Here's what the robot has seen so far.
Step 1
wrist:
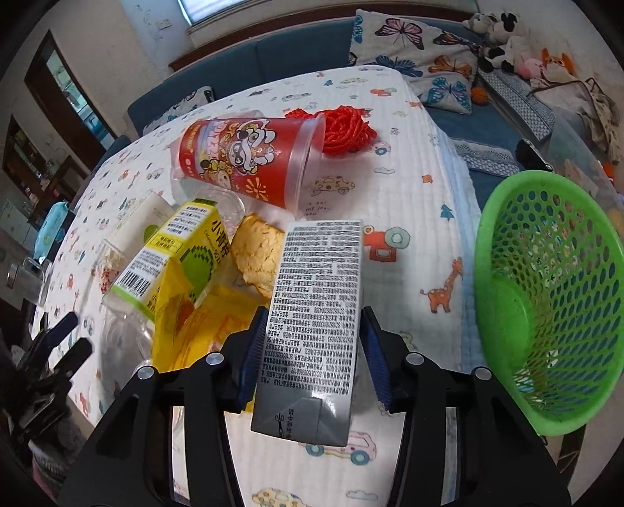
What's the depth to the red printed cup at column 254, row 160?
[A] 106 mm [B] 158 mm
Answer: [B] 158 mm
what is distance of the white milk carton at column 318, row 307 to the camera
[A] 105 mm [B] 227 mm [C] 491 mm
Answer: [A] 105 mm
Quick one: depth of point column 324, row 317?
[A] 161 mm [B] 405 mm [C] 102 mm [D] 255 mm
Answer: [C] 102 mm
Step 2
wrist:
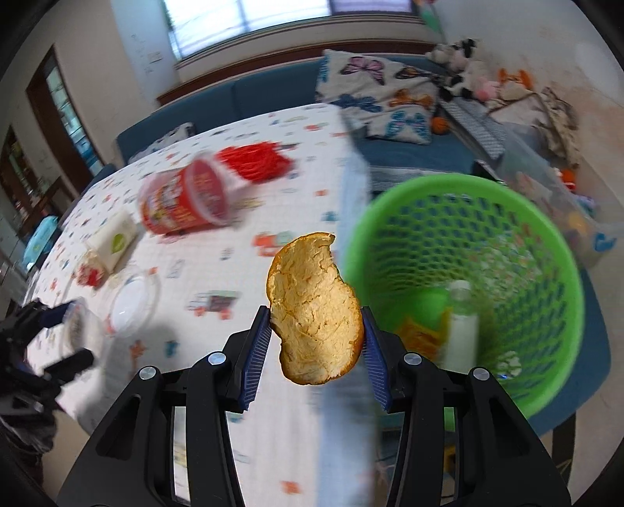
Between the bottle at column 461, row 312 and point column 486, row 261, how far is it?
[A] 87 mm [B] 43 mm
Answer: [A] 87 mm
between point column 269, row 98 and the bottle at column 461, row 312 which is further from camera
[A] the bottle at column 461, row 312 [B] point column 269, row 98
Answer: [B] point column 269, row 98
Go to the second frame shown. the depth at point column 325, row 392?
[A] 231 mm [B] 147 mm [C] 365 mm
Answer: [B] 147 mm
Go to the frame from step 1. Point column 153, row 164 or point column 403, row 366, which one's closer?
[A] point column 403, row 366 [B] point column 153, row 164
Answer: [A] point column 403, row 366
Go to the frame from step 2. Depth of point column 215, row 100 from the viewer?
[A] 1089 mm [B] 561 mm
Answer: [A] 1089 mm
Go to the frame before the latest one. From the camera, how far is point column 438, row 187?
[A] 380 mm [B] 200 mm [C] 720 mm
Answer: [B] 200 mm
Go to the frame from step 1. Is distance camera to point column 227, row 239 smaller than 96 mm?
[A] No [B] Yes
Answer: [A] No
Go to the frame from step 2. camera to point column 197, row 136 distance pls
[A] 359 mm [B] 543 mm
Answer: [B] 543 mm
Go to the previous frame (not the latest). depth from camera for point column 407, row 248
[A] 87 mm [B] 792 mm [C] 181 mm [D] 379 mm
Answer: [C] 181 mm
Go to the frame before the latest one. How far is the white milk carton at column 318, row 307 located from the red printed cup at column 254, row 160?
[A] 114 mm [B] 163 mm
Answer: [A] 114 mm
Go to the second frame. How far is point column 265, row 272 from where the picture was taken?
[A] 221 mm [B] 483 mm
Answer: [A] 221 mm
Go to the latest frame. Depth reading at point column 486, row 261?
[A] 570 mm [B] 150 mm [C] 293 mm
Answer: [C] 293 mm
